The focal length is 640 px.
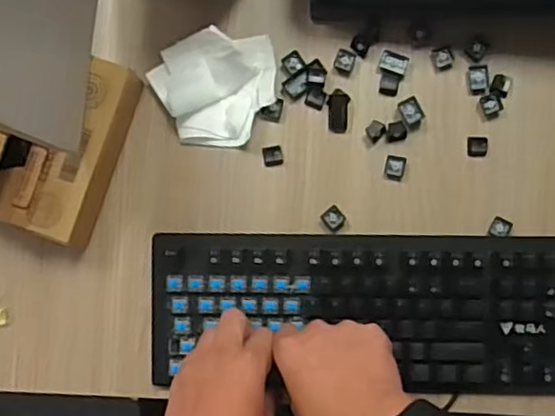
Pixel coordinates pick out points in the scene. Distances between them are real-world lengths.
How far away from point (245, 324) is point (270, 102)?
0.668 ft

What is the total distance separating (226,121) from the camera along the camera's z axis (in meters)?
0.607

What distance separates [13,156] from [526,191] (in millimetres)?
464

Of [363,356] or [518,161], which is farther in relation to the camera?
[518,161]

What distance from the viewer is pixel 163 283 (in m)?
0.587

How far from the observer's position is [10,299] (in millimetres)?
611

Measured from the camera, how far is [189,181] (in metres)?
0.608

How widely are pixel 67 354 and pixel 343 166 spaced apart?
1.025 feet

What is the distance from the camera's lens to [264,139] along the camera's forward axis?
2.002ft

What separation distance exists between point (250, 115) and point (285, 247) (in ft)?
0.412

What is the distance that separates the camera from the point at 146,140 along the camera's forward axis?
2.014ft

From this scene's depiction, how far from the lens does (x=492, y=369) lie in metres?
0.557

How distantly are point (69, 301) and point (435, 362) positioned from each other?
342mm

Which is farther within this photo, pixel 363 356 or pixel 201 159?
pixel 201 159

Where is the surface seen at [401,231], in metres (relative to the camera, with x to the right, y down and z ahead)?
(0.117, 0.022, 0.597)

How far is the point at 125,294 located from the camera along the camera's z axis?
0.607 meters

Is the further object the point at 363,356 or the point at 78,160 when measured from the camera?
the point at 78,160

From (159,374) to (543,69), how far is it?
45.4 cm

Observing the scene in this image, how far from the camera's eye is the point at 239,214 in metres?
0.607

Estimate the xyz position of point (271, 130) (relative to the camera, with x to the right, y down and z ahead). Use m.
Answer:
(-0.006, -0.073, 0.611)

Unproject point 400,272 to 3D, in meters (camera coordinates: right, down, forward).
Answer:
(0.109, 0.057, 0.563)
